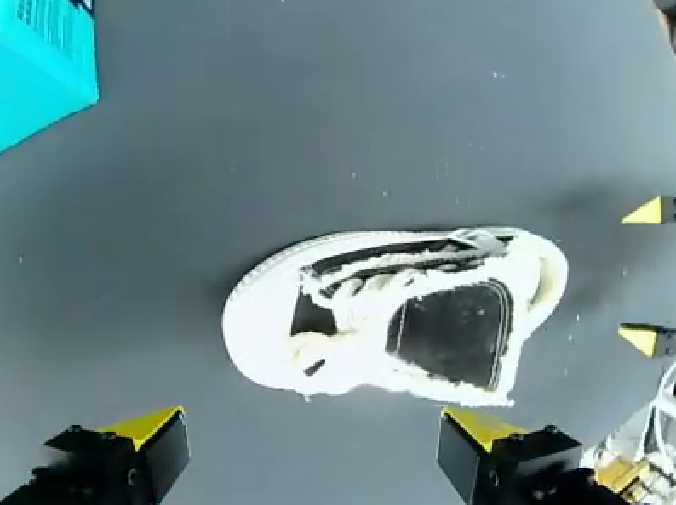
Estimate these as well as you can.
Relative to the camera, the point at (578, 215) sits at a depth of 31 cm.
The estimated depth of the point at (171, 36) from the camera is 23 cm.
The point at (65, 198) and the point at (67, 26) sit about 14 cm from each other.
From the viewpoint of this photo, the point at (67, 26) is 16 cm away.
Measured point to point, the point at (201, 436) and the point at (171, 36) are 34 cm apart.
